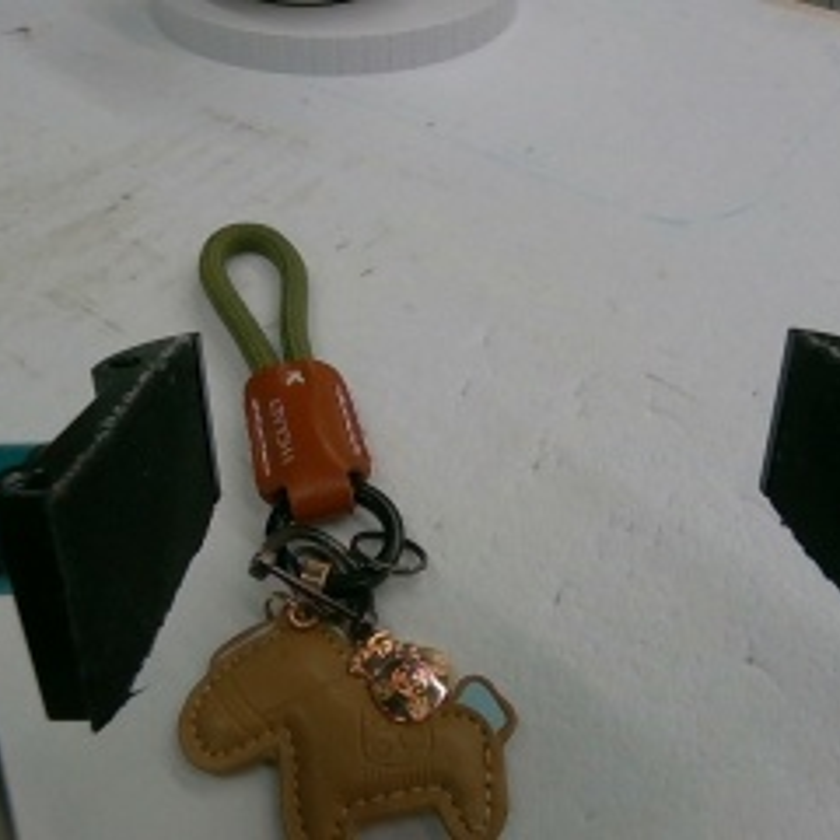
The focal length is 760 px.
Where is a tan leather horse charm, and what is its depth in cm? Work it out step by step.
Location: (278, 708)
Opposite edges: (190, 694), (507, 797)
Size in the image = √((507 - 190)² + (797 - 694)²) = 333 px
Physical size ≈ 5.4 cm
Depth = focal length × physical size / size in the image = 760 × 5.4 / 333 = 12.3 cm
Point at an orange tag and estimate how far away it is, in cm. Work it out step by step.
Location: (309, 453)
Opposite edges: (254, 449), (358, 432)
Size in the image = √((358 - 254)² + (449 - 432)²) = 105 px
Physical size ≈ 2.2 cm
Depth = focal length × physical size / size in the image = 760 × 2.2 / 105 = 15.9 cm
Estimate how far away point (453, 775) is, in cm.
12.1
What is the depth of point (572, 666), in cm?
13.9
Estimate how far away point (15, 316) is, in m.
0.198
